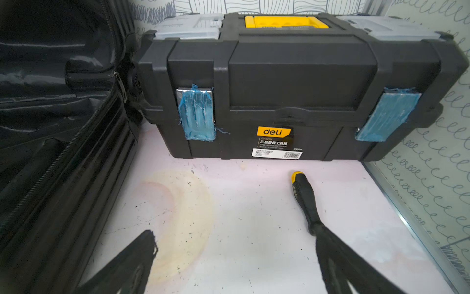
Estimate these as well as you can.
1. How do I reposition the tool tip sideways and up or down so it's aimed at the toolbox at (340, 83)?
122 mm to the right, 63 mm up
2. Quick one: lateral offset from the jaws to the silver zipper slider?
179 mm to the left
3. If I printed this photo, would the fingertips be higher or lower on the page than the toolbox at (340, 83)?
lower
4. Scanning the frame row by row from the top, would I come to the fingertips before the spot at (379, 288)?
yes
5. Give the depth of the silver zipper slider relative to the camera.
250 mm
